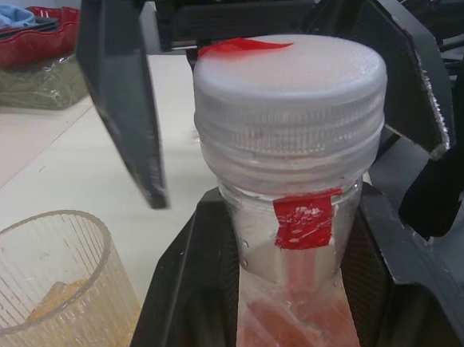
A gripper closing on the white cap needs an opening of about 0.036 m.
